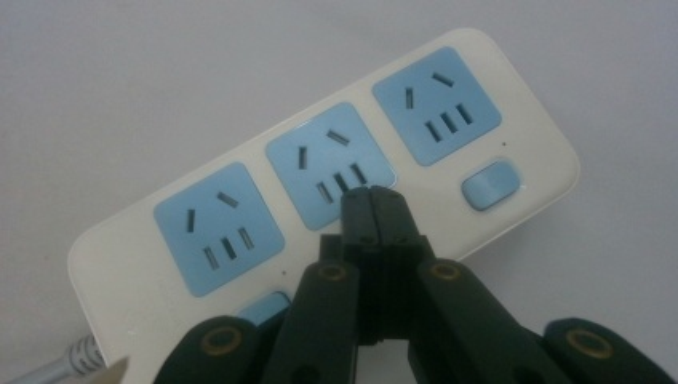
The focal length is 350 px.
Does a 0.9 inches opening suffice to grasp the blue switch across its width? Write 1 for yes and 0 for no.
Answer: 1
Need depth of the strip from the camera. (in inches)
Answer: 4
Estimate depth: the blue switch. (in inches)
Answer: 4
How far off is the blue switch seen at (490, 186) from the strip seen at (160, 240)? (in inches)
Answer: 4
